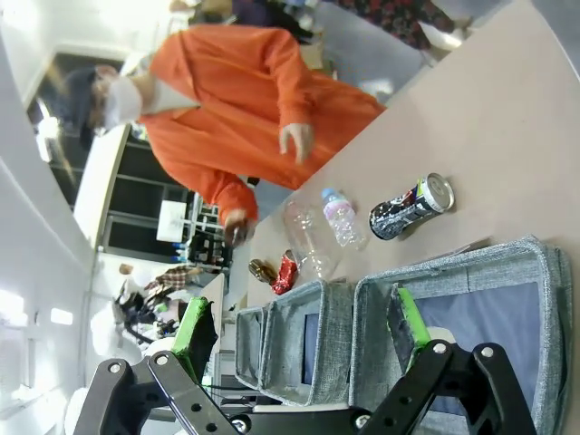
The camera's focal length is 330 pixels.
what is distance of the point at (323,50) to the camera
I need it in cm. 325.2 cm
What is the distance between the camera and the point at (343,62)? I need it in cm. 277.9 cm
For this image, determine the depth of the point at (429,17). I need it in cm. 142.3 cm
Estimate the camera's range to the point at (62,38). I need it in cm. 364.1 cm
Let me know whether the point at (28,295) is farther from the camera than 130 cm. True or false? true
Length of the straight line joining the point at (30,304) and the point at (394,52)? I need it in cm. 404.5 cm
